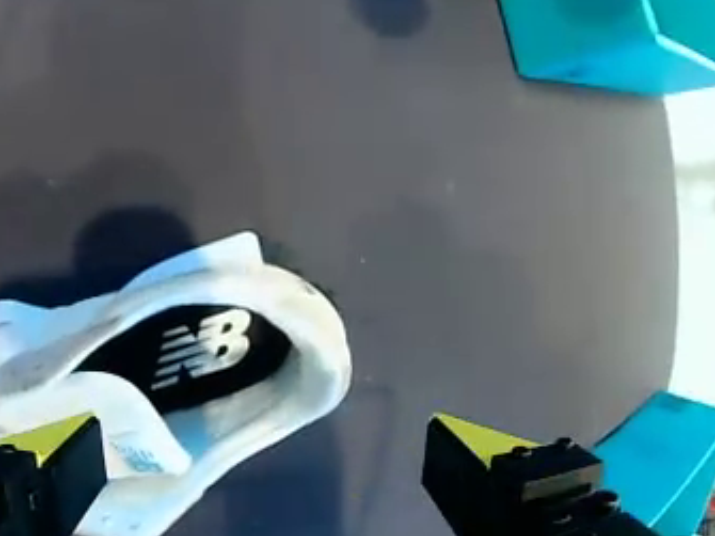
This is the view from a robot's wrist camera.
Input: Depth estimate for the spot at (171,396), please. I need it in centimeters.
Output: 20.8cm
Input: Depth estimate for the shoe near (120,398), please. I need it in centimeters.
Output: 14.0cm
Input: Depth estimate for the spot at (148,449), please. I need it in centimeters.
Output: 15.1cm
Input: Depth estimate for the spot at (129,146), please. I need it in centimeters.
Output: 22.4cm
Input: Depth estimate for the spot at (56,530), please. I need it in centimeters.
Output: 6.9cm
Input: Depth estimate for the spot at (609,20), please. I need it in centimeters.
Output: 25.1cm
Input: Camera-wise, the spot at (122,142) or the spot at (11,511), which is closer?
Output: The spot at (11,511)
